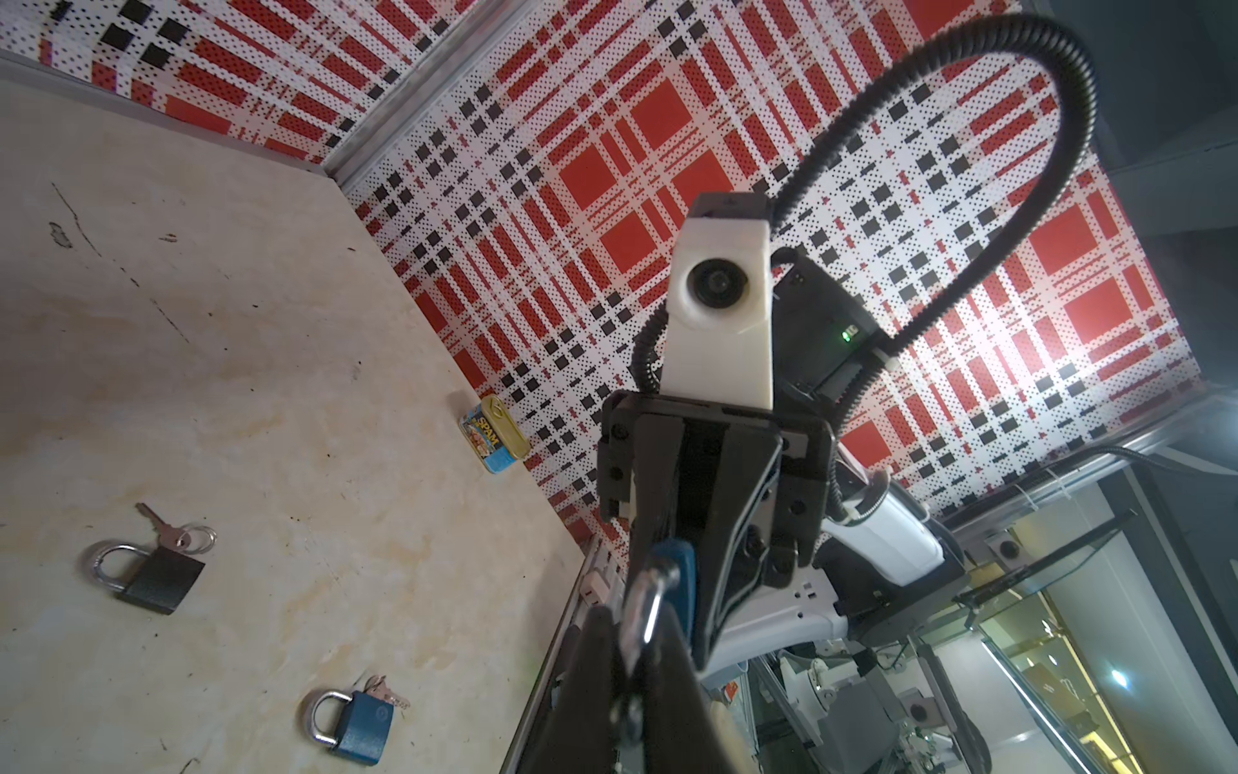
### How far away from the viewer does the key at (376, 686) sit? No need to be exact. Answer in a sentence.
I'd estimate 0.36 m.

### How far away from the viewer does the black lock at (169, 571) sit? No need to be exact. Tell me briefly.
About 0.28 m from the camera.

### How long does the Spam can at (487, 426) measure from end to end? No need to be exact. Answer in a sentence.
It measures roughly 0.09 m.

